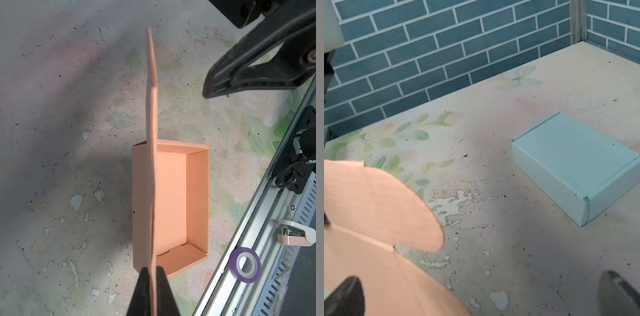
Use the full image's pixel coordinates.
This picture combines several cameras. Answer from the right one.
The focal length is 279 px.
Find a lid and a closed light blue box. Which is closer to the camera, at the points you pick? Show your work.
Lid: at (374, 212), depth ≈ 12.7 cm
Closed light blue box: at (579, 165), depth ≈ 37.1 cm
Comparison: 12.7 < 37.1
Answer: lid
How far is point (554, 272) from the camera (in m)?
0.313
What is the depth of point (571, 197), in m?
0.349
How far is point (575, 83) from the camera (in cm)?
61.4
